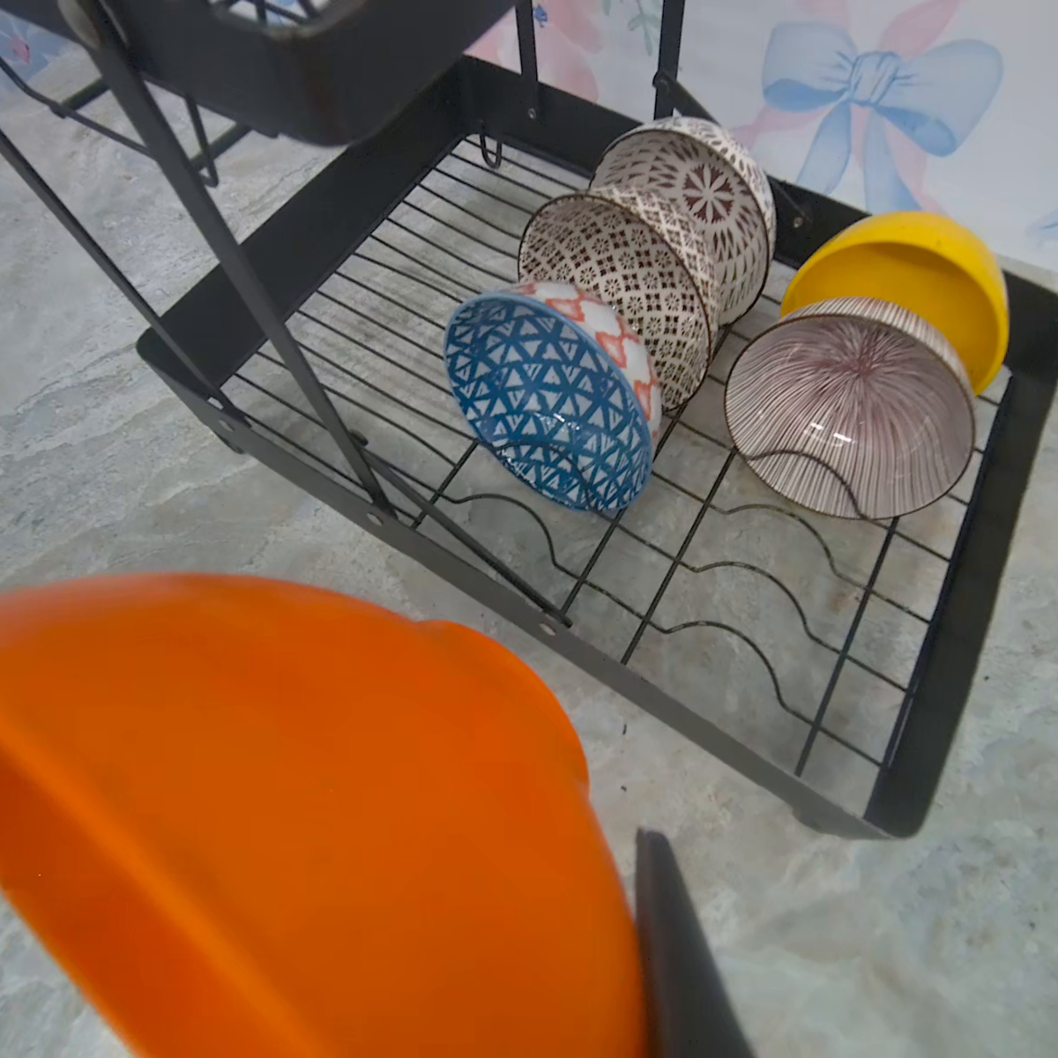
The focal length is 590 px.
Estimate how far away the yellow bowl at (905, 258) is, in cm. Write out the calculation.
Real size ≈ 9.1 cm
Edges: (821, 248), (1009, 324)
Apparent size = sqrt((1009 - 821)^2 + (324 - 248)^2) = 203 px
Depth = focal length * real size / apparent size = 590 * 9.1 / 203 = 26.4 cm
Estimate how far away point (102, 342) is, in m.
0.384
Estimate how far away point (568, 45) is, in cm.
44.3
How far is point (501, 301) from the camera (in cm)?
25.7
